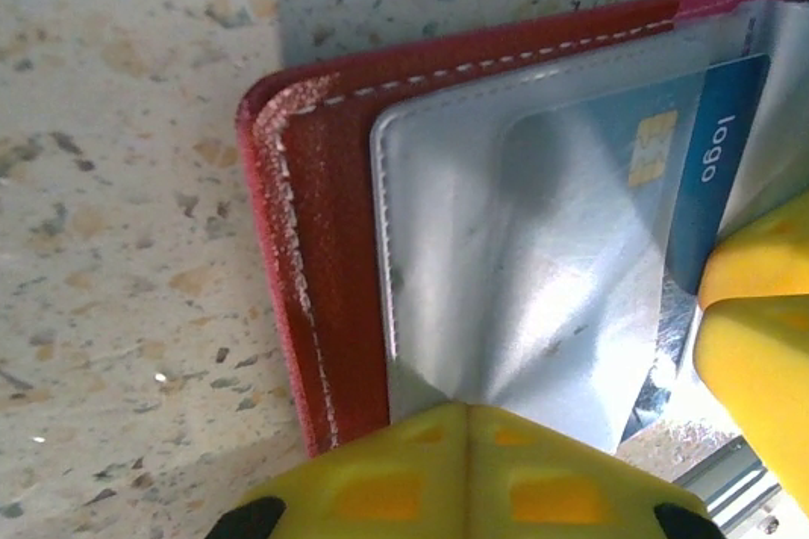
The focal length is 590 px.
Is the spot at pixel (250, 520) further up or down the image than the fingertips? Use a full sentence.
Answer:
In the image, the spot at pixel (250, 520) appears further down.
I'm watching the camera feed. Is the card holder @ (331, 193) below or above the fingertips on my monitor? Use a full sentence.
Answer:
The card holder @ (331, 193) appears above the fingertips in the picture.
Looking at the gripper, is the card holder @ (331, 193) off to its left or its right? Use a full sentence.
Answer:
In this image, the card holder @ (331, 193) sits on the gripper's left.
